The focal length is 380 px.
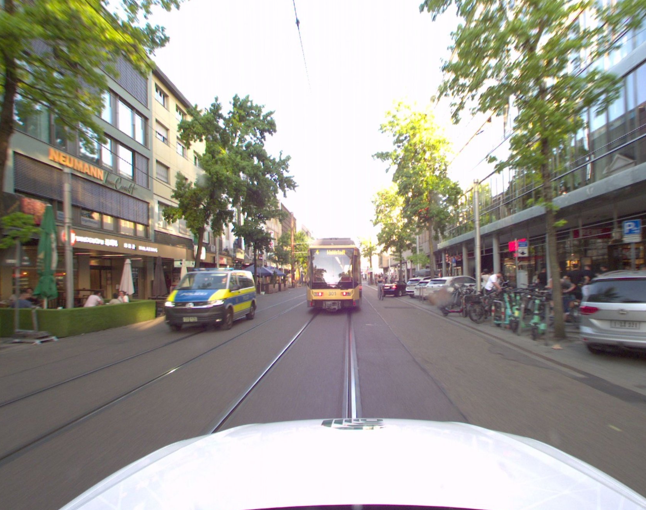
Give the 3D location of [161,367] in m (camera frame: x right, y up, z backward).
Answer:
(-2.97, -2.07, -7.10)

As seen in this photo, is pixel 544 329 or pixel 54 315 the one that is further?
pixel 54 315

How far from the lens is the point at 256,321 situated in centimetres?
1436

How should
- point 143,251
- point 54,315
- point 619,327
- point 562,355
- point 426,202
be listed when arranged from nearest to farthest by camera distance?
point 619,327 < point 562,355 < point 54,315 < point 143,251 < point 426,202

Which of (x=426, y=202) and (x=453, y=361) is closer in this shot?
(x=453, y=361)

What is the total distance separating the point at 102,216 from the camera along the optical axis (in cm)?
2217

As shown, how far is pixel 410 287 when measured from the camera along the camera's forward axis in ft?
92.4

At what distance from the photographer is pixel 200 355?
318 inches

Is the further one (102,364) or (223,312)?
(223,312)

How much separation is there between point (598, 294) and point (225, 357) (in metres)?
7.59

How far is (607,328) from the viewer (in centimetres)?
645

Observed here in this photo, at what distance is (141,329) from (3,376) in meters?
6.57

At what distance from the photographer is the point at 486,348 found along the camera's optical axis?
318 inches

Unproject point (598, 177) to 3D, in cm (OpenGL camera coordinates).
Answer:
(994, 273, -1305)

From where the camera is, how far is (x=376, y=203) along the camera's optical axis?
4022cm

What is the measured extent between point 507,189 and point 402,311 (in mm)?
12483

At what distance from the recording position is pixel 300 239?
7196 cm

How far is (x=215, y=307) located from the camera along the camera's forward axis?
11.7 metres

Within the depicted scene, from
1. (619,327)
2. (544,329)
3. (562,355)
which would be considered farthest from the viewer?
(544,329)

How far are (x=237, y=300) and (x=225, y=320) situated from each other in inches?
50.5

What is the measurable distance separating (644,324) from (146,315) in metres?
16.5

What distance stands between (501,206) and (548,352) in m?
15.6

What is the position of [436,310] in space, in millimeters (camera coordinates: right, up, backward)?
(5585, -2691, -17876)
